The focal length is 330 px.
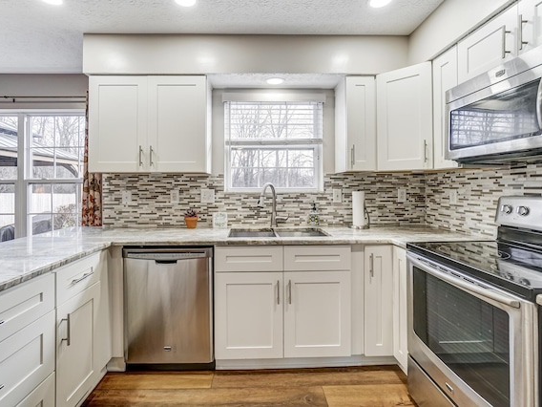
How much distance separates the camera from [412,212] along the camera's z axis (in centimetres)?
289

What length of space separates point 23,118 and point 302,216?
292cm

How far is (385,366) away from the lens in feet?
7.45

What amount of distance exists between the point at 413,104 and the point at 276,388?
206 centimetres

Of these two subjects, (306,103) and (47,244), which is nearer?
(47,244)

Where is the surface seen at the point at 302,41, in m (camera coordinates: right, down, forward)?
(0.24, -1.21, 2.49)

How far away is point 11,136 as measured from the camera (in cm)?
325

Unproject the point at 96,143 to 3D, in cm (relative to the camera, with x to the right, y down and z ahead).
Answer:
(-130, -44, 244)

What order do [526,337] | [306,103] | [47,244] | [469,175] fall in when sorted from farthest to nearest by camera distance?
[306,103], [469,175], [47,244], [526,337]

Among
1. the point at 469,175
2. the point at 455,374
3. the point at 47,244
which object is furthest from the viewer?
the point at 469,175

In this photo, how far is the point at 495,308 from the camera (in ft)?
3.99

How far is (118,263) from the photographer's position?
2.14 m

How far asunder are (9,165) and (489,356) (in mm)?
4073

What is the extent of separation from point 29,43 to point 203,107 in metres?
1.50

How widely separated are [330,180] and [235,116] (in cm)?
101

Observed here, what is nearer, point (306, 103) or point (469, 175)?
point (469, 175)

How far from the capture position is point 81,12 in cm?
216

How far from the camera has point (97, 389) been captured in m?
1.98

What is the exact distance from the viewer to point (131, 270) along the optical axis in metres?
2.13

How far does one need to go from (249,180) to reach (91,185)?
1393 mm

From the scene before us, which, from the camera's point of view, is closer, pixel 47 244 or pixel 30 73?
pixel 47 244

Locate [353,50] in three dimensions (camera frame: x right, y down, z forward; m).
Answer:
(0.61, -1.14, 2.50)

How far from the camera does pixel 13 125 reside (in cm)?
325
